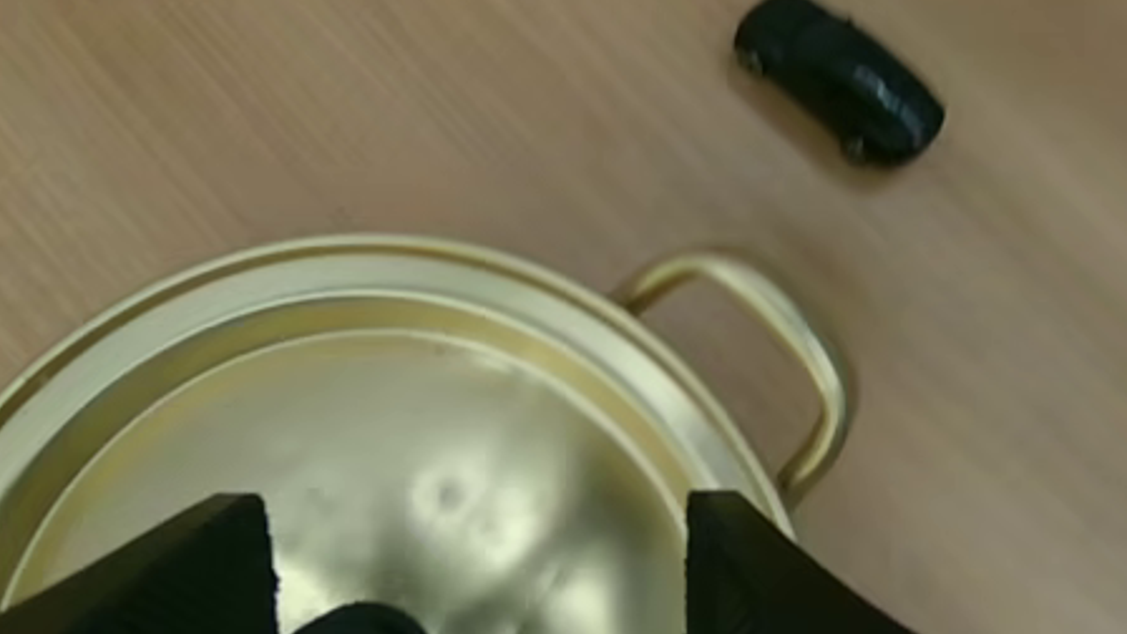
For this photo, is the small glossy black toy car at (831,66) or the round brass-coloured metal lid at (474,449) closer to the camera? The round brass-coloured metal lid
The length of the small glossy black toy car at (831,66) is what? Roughly 6.6 cm
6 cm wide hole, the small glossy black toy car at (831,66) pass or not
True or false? True
